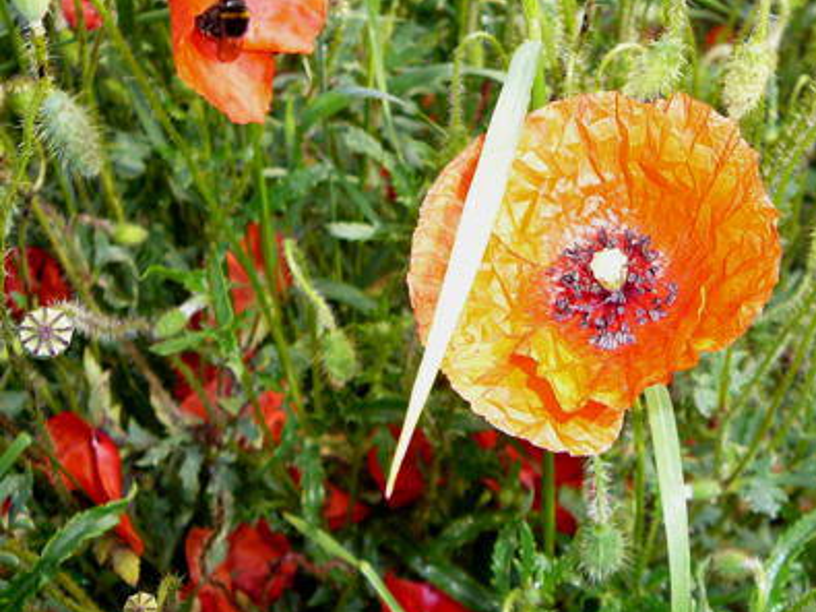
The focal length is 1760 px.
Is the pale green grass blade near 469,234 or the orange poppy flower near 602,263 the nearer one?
Should be the pale green grass blade.
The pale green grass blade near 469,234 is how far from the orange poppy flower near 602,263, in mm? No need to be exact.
That's roughly 59mm.
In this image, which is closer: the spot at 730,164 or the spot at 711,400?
Looks like the spot at 730,164.
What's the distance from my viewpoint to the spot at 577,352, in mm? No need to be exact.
Its depth is about 327mm.
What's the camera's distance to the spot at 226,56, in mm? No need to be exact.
Roughly 366mm from the viewpoint.
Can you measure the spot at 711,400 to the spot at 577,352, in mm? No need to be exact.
That's roughly 72mm.
